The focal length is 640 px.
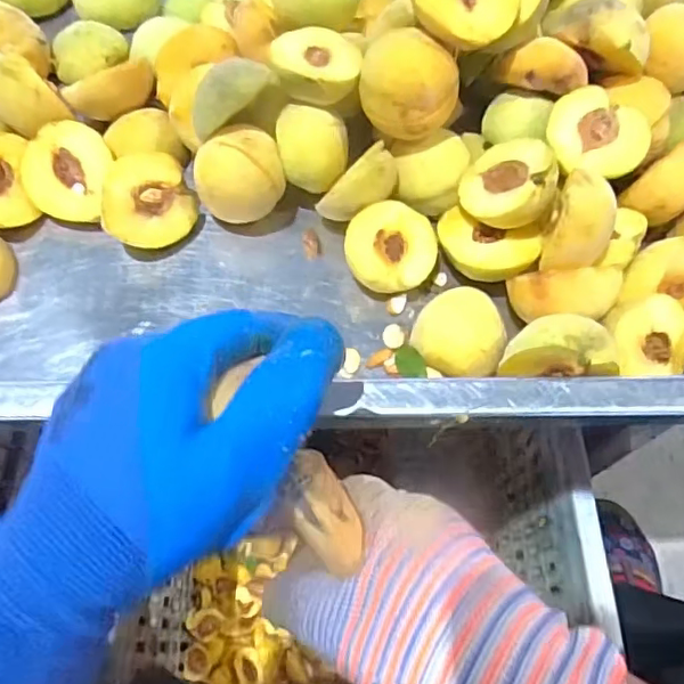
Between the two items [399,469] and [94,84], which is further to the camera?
[399,469]

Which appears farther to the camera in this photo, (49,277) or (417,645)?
(49,277)

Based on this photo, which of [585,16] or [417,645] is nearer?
[417,645]

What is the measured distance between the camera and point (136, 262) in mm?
407

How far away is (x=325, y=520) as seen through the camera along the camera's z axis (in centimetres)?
23.2

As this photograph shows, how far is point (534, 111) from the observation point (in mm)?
388

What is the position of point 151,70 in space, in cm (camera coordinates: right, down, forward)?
(-12.9, -18.3, 42.9)

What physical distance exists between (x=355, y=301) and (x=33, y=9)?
345 millimetres

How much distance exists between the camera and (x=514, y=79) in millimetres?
389

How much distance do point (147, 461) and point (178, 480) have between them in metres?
0.01

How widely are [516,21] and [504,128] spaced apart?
0.06m

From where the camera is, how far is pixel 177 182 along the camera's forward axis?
15.84 inches

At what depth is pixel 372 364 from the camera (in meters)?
0.38

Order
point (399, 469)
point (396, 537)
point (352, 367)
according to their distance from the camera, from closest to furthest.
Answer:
point (396, 537)
point (352, 367)
point (399, 469)

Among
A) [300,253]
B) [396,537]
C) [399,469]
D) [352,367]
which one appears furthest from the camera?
[399,469]

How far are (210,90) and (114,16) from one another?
174 millimetres

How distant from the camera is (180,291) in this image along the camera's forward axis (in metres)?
0.40

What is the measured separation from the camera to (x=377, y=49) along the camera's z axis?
1.242ft

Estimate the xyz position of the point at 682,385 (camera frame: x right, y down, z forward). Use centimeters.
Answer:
(17.3, 2.2, 32.4)

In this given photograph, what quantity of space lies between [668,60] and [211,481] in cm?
40.3

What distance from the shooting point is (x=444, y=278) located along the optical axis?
0.41m

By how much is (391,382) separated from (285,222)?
0.513ft

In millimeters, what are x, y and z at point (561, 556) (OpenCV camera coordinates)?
(170, 166, 493)
